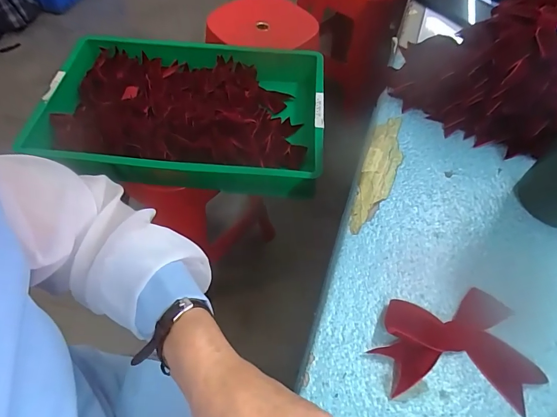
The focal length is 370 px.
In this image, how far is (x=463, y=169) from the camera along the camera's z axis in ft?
1.481

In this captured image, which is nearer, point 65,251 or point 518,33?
point 65,251

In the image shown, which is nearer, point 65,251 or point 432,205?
point 65,251

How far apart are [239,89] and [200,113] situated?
14.9 cm

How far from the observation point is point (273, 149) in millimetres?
744

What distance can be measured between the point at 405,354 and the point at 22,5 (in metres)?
2.186

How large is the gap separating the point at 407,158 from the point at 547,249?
17.5 cm

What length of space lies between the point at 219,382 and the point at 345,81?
4.575 ft

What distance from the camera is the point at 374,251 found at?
0.380m

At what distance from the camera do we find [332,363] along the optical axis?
0.314 meters

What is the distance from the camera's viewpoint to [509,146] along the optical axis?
0.465 m

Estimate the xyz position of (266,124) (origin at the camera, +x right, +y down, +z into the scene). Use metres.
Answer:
(-0.027, -0.176, 0.769)

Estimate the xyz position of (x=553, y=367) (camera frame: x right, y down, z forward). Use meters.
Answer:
(0.242, 0.140, 0.326)

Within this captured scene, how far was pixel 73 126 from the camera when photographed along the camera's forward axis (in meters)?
0.743

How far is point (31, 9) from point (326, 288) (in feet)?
7.012

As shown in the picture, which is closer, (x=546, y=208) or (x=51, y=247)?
(x=51, y=247)

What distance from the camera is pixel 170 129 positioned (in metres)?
0.698

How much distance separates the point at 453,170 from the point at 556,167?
0.325 ft

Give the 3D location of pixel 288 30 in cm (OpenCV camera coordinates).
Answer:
(3.0, -53.4, 111.0)

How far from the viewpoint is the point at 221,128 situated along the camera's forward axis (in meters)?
0.691

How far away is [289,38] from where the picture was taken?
1144 mm

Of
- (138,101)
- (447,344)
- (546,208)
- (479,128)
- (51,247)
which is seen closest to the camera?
(51,247)

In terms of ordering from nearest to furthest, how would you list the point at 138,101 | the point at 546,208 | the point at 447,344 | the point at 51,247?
the point at 51,247 → the point at 447,344 → the point at 546,208 → the point at 138,101
